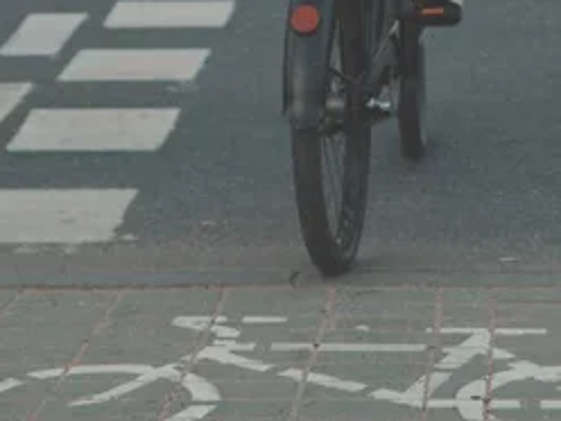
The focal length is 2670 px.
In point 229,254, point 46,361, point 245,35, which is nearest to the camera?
point 46,361

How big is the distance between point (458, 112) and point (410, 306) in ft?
10.3

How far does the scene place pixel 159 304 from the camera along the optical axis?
693cm

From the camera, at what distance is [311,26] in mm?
6815

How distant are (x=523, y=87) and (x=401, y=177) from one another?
1.65 meters

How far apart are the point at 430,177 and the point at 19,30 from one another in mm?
3528

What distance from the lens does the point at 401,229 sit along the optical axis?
8071 mm

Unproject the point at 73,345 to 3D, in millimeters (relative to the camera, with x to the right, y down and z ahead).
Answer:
(-504, 327, 6505)

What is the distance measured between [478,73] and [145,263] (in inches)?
129

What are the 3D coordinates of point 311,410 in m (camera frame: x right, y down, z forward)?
(0.07, 0.44, 5.82)

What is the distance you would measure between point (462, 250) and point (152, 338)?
151 cm

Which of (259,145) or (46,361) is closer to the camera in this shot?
(46,361)

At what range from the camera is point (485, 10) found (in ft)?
39.9

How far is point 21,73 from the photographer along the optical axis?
35.5ft

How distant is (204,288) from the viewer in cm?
712

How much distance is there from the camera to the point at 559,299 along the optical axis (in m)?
6.86

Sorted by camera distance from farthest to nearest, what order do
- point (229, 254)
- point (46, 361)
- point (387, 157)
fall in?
1. point (387, 157)
2. point (229, 254)
3. point (46, 361)

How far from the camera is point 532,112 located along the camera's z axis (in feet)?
32.4

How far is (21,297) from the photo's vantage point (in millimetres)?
7067

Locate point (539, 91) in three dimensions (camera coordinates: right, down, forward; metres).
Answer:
(0.99, -0.45, 10.23)

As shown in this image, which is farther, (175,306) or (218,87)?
(218,87)

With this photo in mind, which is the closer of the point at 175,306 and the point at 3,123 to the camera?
the point at 175,306

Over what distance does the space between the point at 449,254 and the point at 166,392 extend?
1868mm
